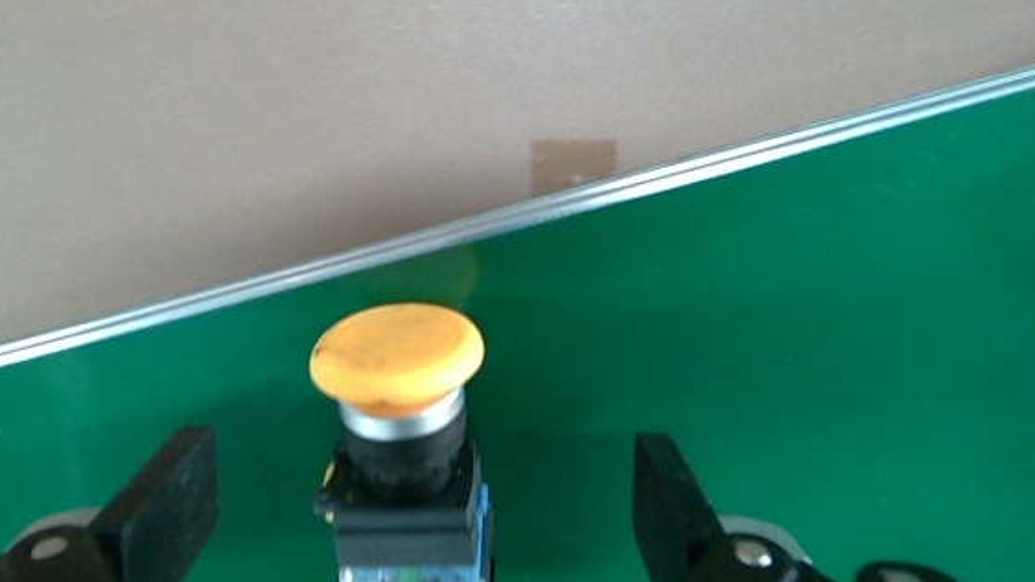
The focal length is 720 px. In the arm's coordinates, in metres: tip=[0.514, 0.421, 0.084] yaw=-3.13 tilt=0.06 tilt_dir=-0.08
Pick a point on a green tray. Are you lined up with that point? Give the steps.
Green tray: pixel (824, 302)
Spot straight below the gripper: (430, 450)
Error right in the image ≈ 0.095 m
Error up in the image ≈ 0.030 m
Image right, in the arm's axes = (cos(yaw), sin(yaw)) = (cos(-3.13), sin(-3.13)) = (-1.000, -0.012)
Image up, in the arm's axes = (-sin(yaw), cos(yaw)) = (0.012, -1.000)
Move = error right · image right + error up · image up = 0.095 · (-1.000, -0.012) + 0.030 · (0.012, -1.000) = (-0.095, -0.031) m
Goal = tip + move = (0.514, 0.421) + (-0.095, -0.031) = (0.419, 0.390) m
Distance to move = √((-0.095)² + (-0.031)²) = 0.100 m
Lined up (within 0.02 m)? 0.100 ≥ 0.02, so no
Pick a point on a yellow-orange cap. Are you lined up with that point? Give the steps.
Yellow-orange cap: pixel (389, 361)
Spot straight below the gripper: (430, 450)
Error right in the image ≈ -0.008 m
Error up in the image ≈ 0.024 m
Image right, in the arm's axes = (cos(yaw), sin(yaw)) = (cos(-3.13), sin(-3.13)) = (-1.000, -0.012)
Image up, in the arm's axes = (-sin(yaw), cos(yaw)) = (0.012, -1.000)
Move = error right · image right + error up · image up = -0.008 · (-1.000, -0.012) + 0.024 · (0.012, -1.000) = (0.008, -0.024) m
Goal = tip + move = (0.514, 0.421) + (0.008, -0.024) = (0.522, 0.397) m
Distance to move = √(0.008² + (-0.024)²) = 0.025 m
Lined up (within 0.02 m)? 0.025 ≥ 0.02, so no
